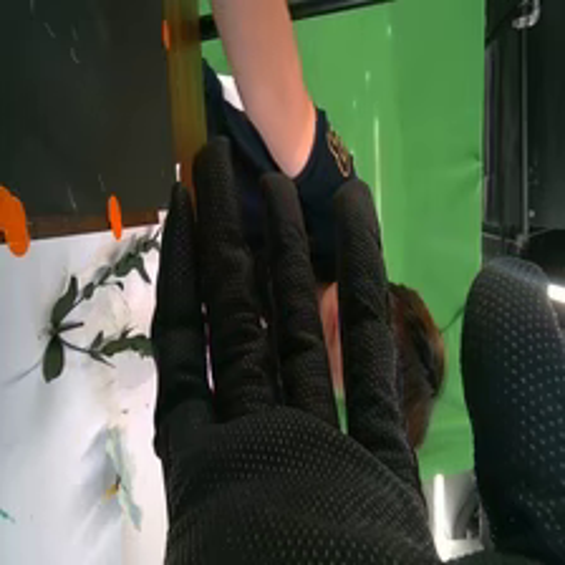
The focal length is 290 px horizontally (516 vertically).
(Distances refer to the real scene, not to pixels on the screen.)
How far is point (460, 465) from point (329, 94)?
1.16m

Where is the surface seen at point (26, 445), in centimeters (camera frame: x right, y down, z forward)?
(-13.7, 4.9, 14.9)

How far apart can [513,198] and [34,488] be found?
303.9cm

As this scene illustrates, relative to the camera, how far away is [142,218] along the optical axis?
0.869 feet

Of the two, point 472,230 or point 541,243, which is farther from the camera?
point 541,243

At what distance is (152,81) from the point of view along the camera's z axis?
0.968 ft

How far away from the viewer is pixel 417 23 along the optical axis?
4.309ft

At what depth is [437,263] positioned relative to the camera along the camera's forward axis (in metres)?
1.33

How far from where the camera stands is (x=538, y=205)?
222.7cm

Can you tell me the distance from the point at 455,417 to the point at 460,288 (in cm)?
33.9

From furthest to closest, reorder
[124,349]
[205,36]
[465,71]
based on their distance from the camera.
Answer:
[465,71] → [205,36] → [124,349]

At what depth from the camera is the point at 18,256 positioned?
14.9 cm

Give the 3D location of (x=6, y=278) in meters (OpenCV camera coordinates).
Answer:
(-0.141, 0.000, 0.143)

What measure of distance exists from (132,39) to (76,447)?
203mm

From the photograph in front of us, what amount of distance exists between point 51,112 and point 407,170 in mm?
1378

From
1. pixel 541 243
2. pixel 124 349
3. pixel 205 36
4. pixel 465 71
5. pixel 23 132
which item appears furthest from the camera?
pixel 541 243

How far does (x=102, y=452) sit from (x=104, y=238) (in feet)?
0.29

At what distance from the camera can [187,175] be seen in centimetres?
37.8

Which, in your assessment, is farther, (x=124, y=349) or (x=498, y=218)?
(x=498, y=218)

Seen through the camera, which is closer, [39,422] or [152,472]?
[39,422]

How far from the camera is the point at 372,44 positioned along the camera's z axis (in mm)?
1313

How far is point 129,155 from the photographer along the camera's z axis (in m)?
0.25

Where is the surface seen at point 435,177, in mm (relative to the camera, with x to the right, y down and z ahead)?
(697, -269, 1320)
